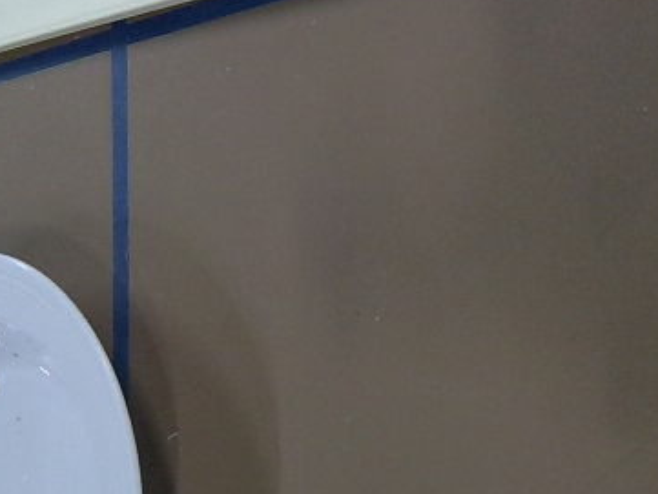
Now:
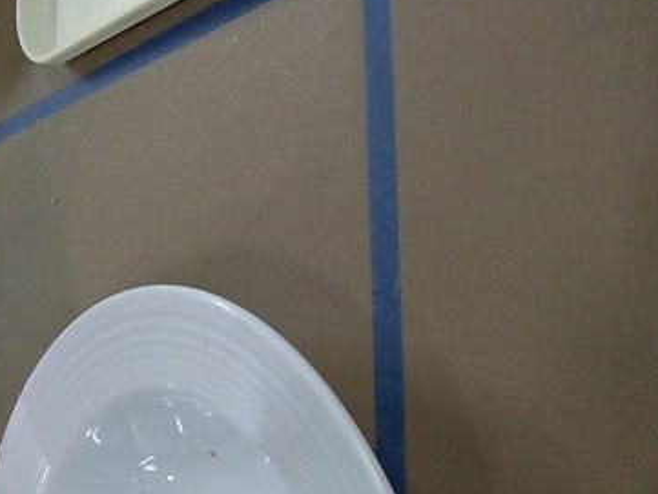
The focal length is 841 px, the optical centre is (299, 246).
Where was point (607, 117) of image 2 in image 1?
[228, 174]
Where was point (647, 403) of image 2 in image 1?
[237, 318]
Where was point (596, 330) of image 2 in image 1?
[218, 282]
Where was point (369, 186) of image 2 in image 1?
[112, 196]
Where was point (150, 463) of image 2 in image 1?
out of view
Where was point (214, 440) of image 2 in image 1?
[17, 345]
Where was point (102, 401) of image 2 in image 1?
out of view
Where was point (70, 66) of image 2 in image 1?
out of view
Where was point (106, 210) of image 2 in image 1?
out of view
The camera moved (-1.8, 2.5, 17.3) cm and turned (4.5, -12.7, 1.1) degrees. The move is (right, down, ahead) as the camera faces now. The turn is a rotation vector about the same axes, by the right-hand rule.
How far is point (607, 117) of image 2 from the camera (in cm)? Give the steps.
Same point in image 1: (228, 174)
Lens distortion: small
Without the rotation = (228, 174) rotated by (-4.5, 12.7, -1.1) degrees = (415, 240)
Shift in x = 415 − 607 = -192 px
Pixels from centre = 415 − 299 = 116 px
Depth = (focal length × move right − pixels from centre × move ahead) ÷ shift = (841 × (-1.8) − 116 × 17.3) ÷ (-192) = (-1513.8 − 2006.8) ÷ (-192) = -3520.6 ÷ (-192) = 18.3 cm
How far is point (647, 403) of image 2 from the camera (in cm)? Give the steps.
Same point in image 1: (237, 318)
Lens distortion: small
Without the rotation = (237, 318) rotated by (-4.5, 12.7, -1.1) degrees = (427, 386)
Shift in x = 427 − 647 = -220 px
Pixels from centre = 427 − 299 = 128 px
Depth = (focal length × move right − pixels from centre × move ahead) ÷ shift = (841 × (-1.8) − 128 × 17.3) ÷ (-220) = (-1513.8 − 2214.4) ÷ (-220) = -3728.2 ÷ (-220) = 16.9 cm
